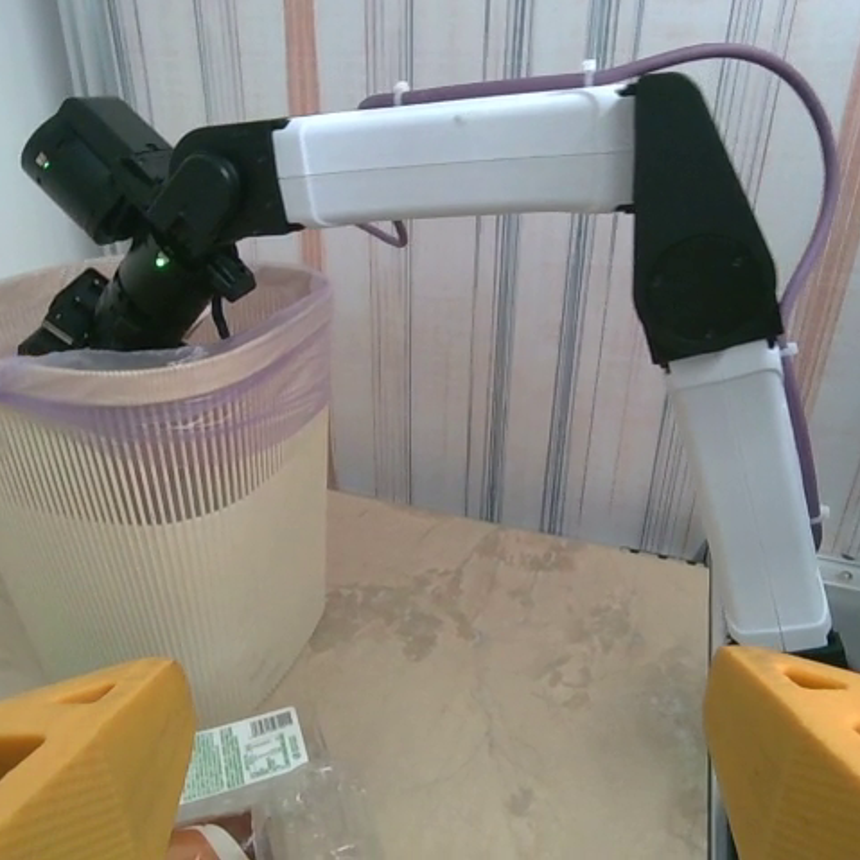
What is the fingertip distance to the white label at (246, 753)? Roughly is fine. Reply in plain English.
The gap is 43 cm.
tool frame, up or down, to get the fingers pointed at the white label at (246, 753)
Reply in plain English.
Move down.
